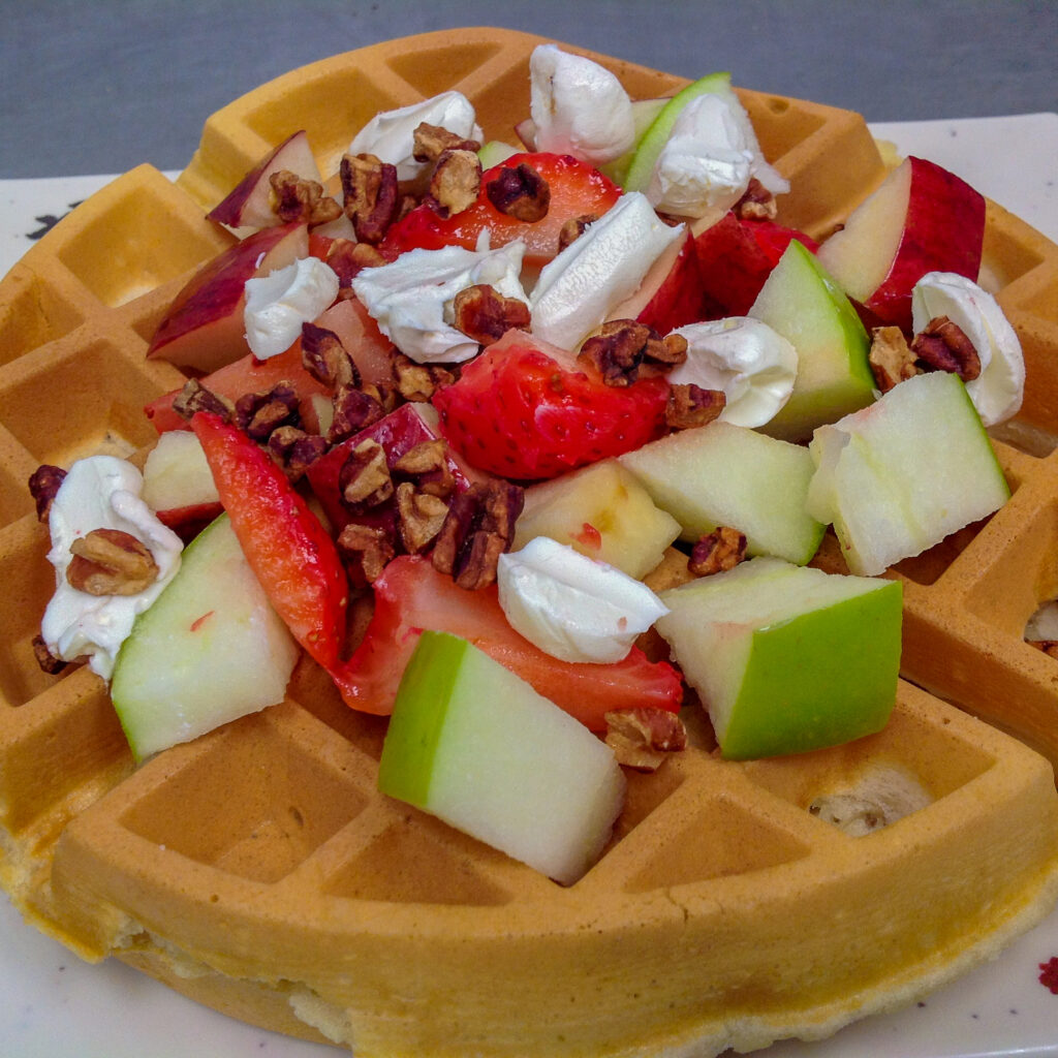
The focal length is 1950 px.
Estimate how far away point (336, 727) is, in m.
0.27
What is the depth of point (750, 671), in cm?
24.7
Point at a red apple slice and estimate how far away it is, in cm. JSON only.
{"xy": [906, 238], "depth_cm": 29.6}
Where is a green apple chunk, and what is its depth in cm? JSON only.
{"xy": [499, 760], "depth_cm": 24.1}
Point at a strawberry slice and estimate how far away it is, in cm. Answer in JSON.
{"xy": [489, 631], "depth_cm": 25.5}
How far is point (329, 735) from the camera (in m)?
0.26
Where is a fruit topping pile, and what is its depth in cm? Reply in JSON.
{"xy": [541, 453], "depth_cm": 26.5}
